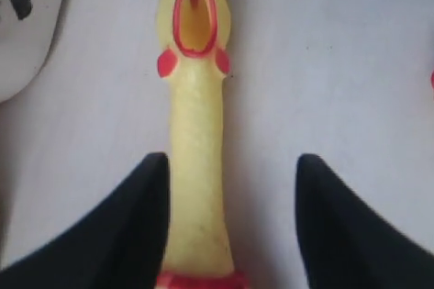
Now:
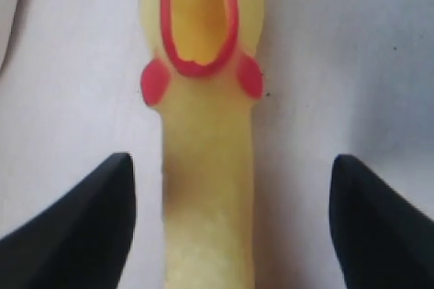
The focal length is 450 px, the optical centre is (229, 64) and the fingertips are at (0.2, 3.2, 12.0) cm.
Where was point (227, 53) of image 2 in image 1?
[210, 46]
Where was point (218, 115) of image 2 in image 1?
[204, 82]
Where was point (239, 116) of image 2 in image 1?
[216, 84]
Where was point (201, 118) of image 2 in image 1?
[195, 82]
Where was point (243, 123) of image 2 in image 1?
[218, 88]
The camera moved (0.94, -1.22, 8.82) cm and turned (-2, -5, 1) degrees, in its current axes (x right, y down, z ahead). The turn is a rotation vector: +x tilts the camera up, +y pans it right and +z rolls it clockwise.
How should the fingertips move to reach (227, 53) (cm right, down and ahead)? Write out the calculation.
Match in image 1: (210, 46)
Lens distortion: small
Corrected for the turn = (210, 46) rotated by (2, 5, -1) degrees = (249, 30)
Parallax in y = 30 - 53 = -23 px
Pixels from centre = 30 - 64 = -34 px
Depth = (focal length * move down - pixels from centre * move ahead) / parallax = (450 * (-1.22) - (-34) * 8.82) / (-23) = (-549 - (-299.88)) / (-23) = -249.12 / (-23) = 10.8 cm
Right of the camera = (x - centre x) * depth / focal length = (227 - 229) * 10.8 / 450 = 0.0 cm
Down from the camera = (y - centre y) * depth / focal length = (53 - 64) * 10.8 / 450 = -0.3 cm
From the fingertips = (right, down, depth) - fingertips = (0.0, -0.3, 10.8) - (0.2, 3.2, 12.0) = (-0.2, -3.5, -1.2) cm
Between the fingers? no
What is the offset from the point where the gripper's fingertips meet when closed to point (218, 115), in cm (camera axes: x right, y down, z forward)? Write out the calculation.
Match in image 1: (204, 82)
Lens distortion: small
Corrected for the turn = (204, 82) rotated by (2, 5, -1) degrees = (243, 66)
Parallax in y = 66 - 115 = -49 px
Pixels from centre = 66 - 64 = 2 px
Depth = (focal length * move down - pixels from centre * move ahead) / parallax = (450 * (-1.22) - 2 * 8.82) / (-49) = (-549 - 17.64) / (-49) = -566.64 / (-49) = 11.6 cm
Right of the camera = (x - centre x) * depth / focal length = (218 - 229) * 11.6 / 450 = -0.3 cm
Down from the camera = (y - centre y) * depth / focal length = (115 - 64) * 11.6 / 450 = 1.3 cm
From the fingertips = (right, down, depth) - fingertips = (-0.3, 1.3, 11.6) - (0.2, 3.2, 12.0) = (-0.5, -1.9, -0.4) cm
Between the fingers? no
